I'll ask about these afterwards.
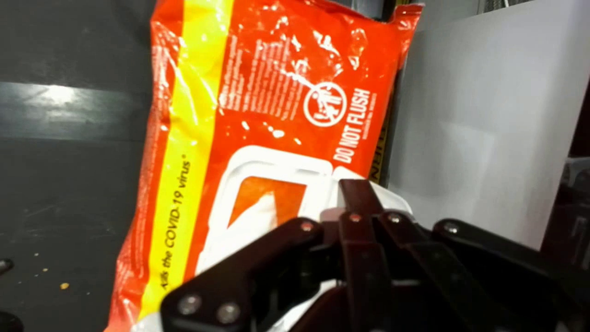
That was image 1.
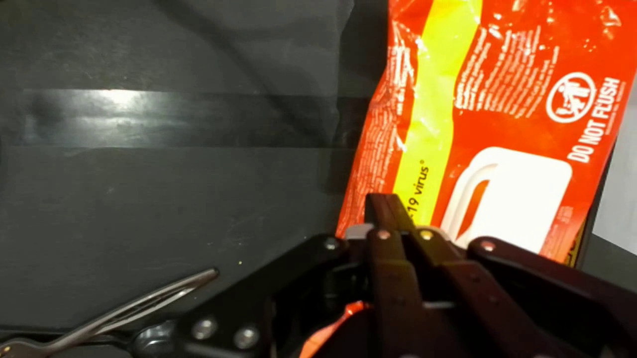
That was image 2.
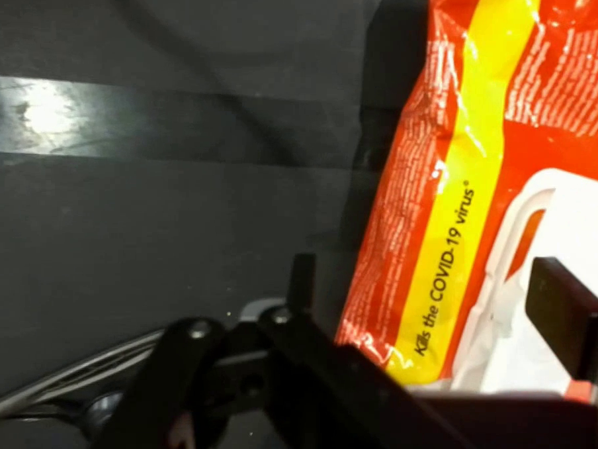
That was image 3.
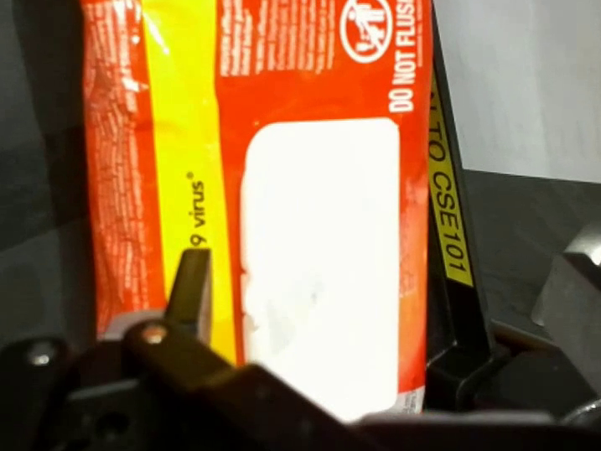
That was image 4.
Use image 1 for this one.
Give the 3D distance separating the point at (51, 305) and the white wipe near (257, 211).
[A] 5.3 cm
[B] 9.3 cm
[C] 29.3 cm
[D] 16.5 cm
[D]
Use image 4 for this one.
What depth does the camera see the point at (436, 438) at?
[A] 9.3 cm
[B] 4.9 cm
[A]
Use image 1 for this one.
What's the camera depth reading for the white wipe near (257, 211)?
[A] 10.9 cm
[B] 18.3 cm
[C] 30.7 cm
[B]
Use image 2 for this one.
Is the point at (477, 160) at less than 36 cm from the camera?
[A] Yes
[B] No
[A]
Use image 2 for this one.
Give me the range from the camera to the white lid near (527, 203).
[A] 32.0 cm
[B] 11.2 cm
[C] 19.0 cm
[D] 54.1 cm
[C]
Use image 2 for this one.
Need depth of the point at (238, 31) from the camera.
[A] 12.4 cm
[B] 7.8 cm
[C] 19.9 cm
[C]
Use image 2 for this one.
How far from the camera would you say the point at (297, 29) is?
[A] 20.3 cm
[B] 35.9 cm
[A]
